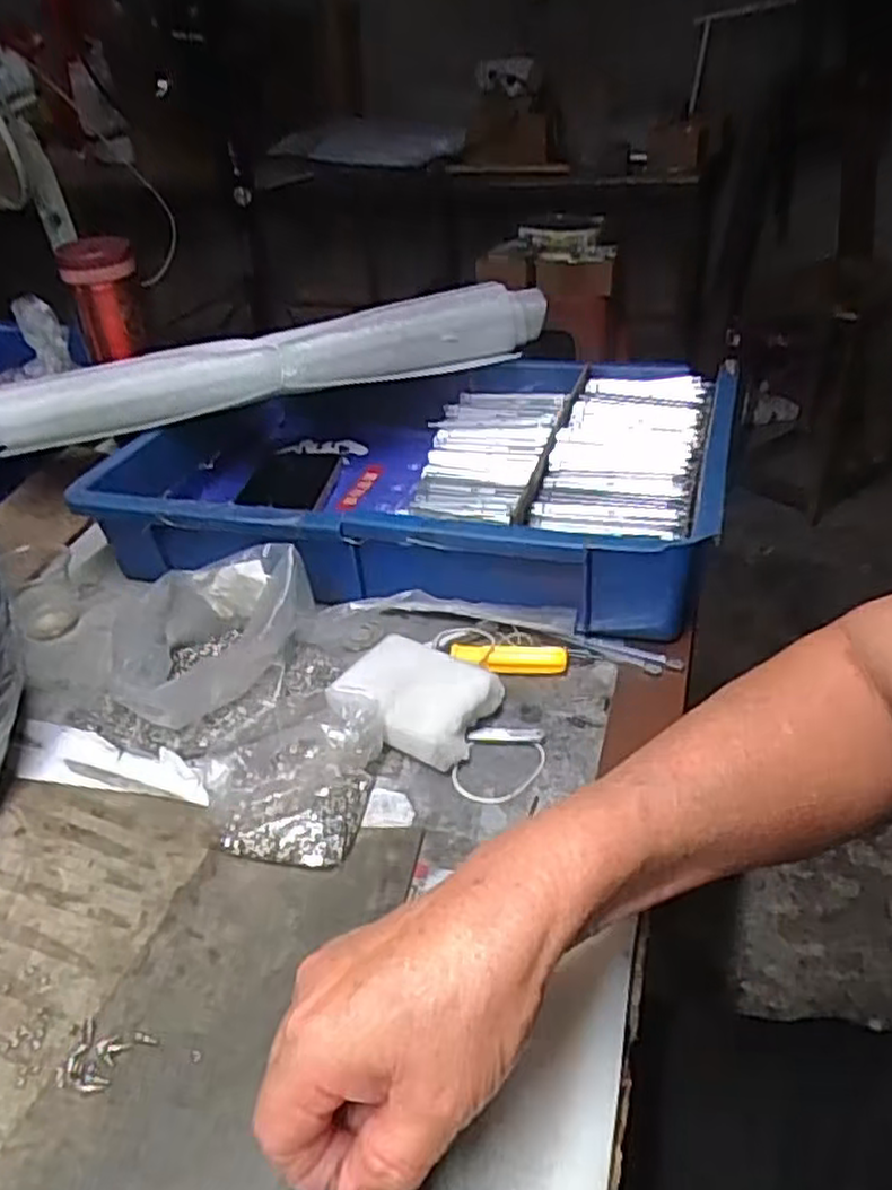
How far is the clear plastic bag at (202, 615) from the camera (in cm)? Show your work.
Opposite edges: (110, 692), (309, 581)
Actual size: about 13.4 cm
Apparent size = sqrt((309 - 110)^2 + (692 - 581)^2) = 228 px
Focal length: about 840 px
Distance from the camera = focal length * actual size / apparent size = 840 * 13.4 / 228 = 49.4 cm
